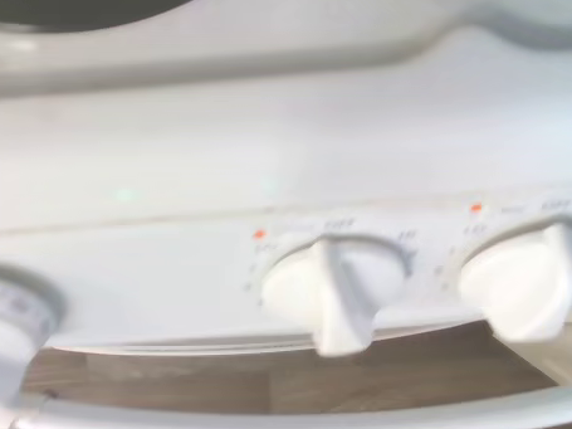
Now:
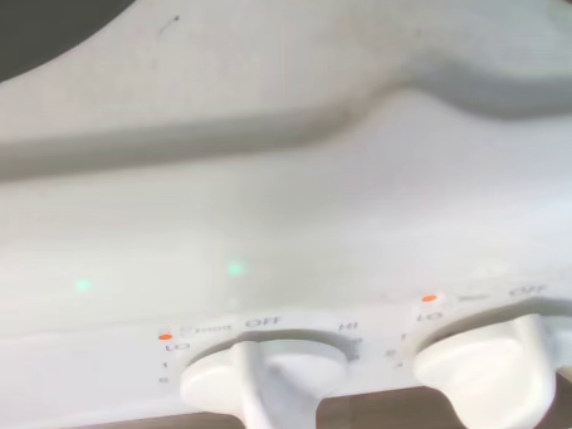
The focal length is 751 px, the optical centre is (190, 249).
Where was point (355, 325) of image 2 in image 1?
[413, 233]
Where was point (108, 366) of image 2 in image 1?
[208, 264]
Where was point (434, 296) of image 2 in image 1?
[480, 206]
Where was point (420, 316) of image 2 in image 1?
[467, 228]
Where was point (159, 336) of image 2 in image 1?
[252, 234]
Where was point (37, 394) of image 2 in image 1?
[144, 292]
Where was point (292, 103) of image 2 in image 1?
[374, 40]
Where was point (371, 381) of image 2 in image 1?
[419, 304]
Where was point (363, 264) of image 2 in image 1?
[429, 165]
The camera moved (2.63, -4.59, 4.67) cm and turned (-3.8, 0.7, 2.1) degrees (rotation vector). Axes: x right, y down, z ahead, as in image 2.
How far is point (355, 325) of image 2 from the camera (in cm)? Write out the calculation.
In image 1: (413, 233)
Lens distortion: small
Without the rotation = (413, 233) rotated by (3.8, -0.7, -2.1) degrees = (402, 175)
Parallax in y = 175 - 325 = -150 px
Pixels from centre = 175 - 249 = -74 px
Depth = (focal length * move down - pixels from centre * move ahead) / parallax = (751 * (-4.59) - (-74) * 4.67) / (-150) = (-3447.09 - (-345.58)) / (-150) = -3101.51 / (-150) = 20.7 cm
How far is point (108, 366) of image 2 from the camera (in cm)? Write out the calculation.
In image 1: (208, 264)
Lens distortion: small
Without the rotation = (208, 264) rotated by (3.8, -0.7, -2.1) degrees = (198, 214)
Parallax in y = 214 - 366 = -152 px
Pixels from centre = 214 - 249 = -35 px
Depth = (focal length * move down - pixels from centre * move ahead) / parallax = (751 * (-4.59) - (-35) * 4.67) / (-152) = (-3447.09 - (-163.45)) / (-152) = -3283.64 / (-152) = 21.6 cm
